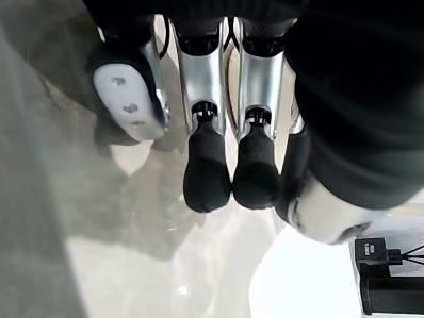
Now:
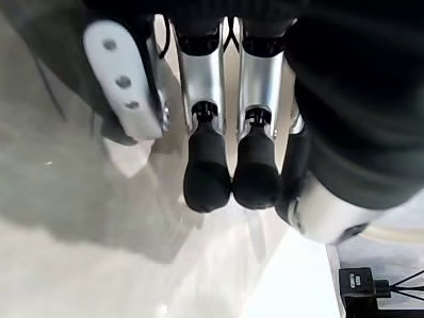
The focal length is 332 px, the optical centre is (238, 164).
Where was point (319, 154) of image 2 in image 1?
on the gripper
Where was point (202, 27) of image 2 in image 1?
on the gripper
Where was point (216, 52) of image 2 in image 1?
on the gripper
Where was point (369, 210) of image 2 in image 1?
on the gripper
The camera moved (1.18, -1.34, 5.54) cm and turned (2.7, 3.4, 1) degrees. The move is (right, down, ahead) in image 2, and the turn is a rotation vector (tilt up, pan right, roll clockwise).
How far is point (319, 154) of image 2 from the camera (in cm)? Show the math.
Same point in image 1: it moves with the camera, so can't triangulate
Depth by eye ≈ 7.9 cm
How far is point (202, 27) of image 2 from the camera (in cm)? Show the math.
Same point in image 1: it moves with the camera, so can't triangulate
Depth by eye ≈ 11.1 cm
